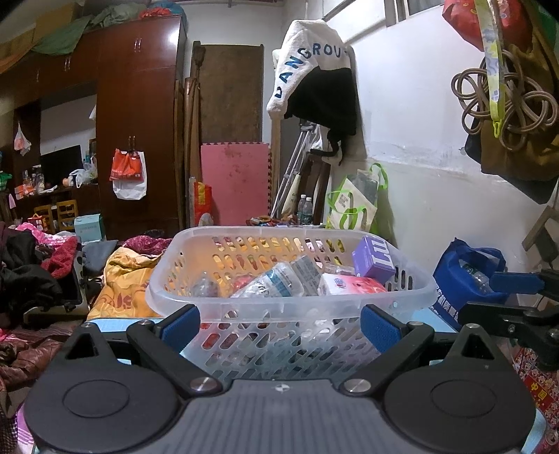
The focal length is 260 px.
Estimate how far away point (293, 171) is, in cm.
188.8
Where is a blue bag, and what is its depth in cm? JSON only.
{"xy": [457, 286], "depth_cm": 57.9}
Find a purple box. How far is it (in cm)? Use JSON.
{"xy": [371, 256], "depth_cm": 30.6}
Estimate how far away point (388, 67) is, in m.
0.89
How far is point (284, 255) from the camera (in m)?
0.38
